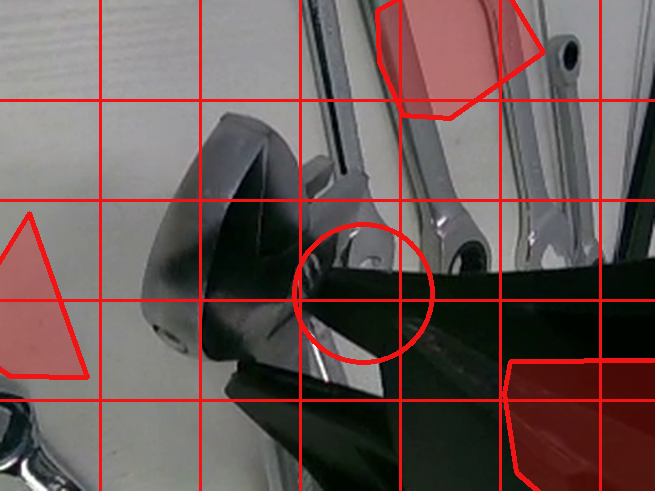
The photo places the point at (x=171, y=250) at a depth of 14 centimetres.
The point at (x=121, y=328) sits 26 centimetres from the camera.
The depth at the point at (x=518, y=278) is 18 centimetres.
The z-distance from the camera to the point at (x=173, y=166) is 26 centimetres.
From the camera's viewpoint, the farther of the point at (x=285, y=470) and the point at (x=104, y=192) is the point at (x=285, y=470).
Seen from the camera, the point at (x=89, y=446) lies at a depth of 26 centimetres.
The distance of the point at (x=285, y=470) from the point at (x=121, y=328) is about 10 centimetres.
